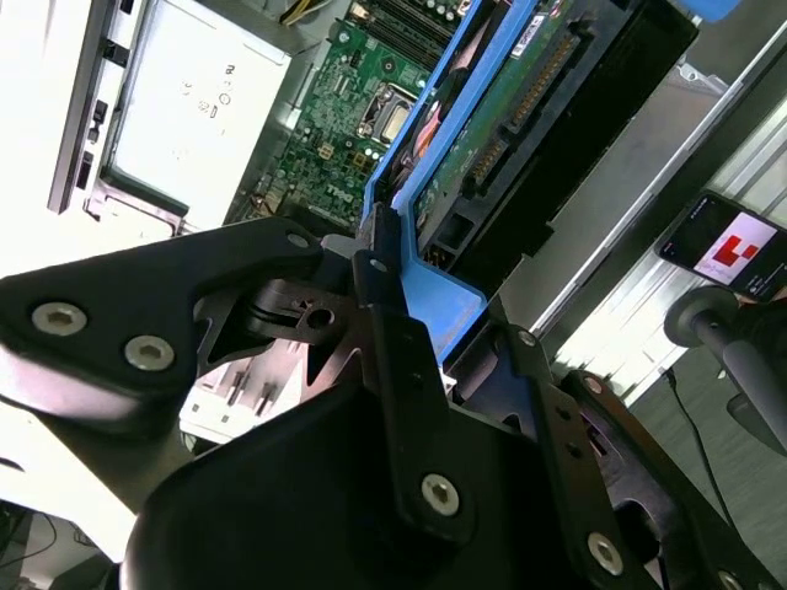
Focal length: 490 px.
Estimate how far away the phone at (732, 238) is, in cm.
50.2
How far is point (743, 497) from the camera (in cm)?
203.7
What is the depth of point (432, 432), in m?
0.077
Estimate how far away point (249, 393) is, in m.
0.595
